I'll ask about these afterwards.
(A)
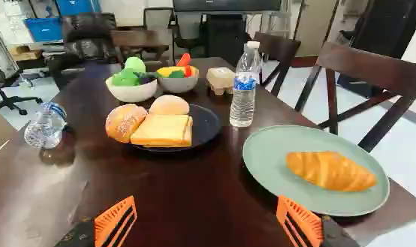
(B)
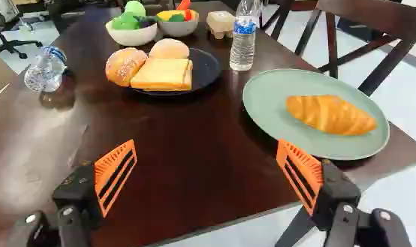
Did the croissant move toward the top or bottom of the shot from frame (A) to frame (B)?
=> top
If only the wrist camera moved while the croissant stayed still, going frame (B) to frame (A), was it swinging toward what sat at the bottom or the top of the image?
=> the top
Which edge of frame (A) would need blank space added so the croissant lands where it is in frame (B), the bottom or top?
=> bottom
